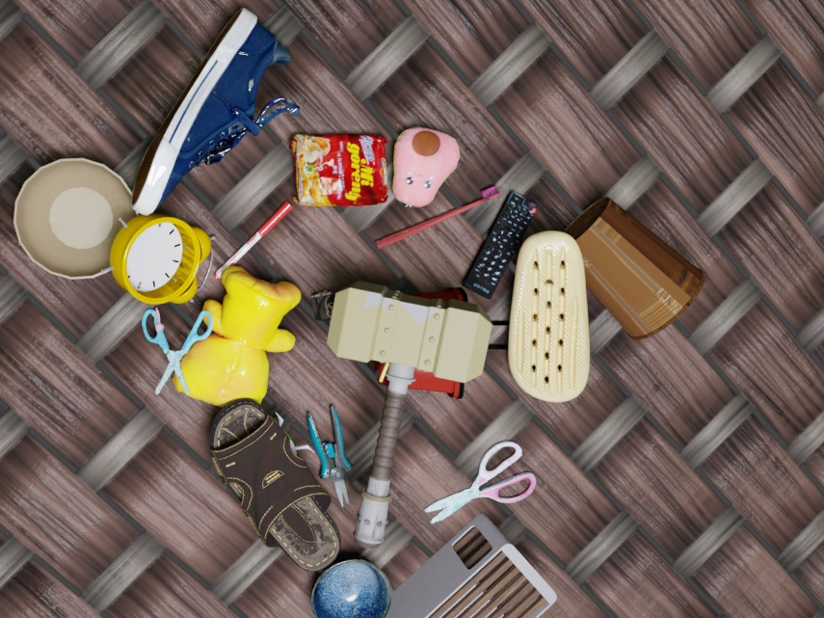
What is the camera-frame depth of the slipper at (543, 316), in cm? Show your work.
Edge pixels: (548, 231), (548, 402)
Real span parallel to the image plane ≈ 24.0 cm
Apparent span = 402 − 231 = 171 px
Focal length ≈ 880 px
Distance = focal length × real span / apparent span = 880 × 24.0 / 171 = 123.5 cm
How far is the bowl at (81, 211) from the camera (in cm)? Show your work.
Edge pixels: (74, 157), (74, 280)
Real span parallel to the image plane ≈ 15.7 cm
Apparent span = 280 − 157 = 123 px
Distance = focal length × real span / apparent span = 880 × 15.7 / 123 = 112.3 cm
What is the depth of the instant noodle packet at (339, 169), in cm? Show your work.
Edge pixels: (294, 169), (387, 169)
Real span parallel to the image plane ≈ 12.5 cm
Apparent span = 387 − 294 = 93 px
Distance = focal length × real span / apparent span = 880 × 12.5 / 93 = 118.3 cm
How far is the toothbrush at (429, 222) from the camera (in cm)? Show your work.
Edge pixels: (377, 247), (498, 189)
Real span parallel to the image plane ≈ 18.6 cm
Apparent span = √((498 − 377)² + (247 − 189)²) = 134 px
Distance = focal length × real span / apparent span = 880 × 18.6 / 134 = 122.1 cm
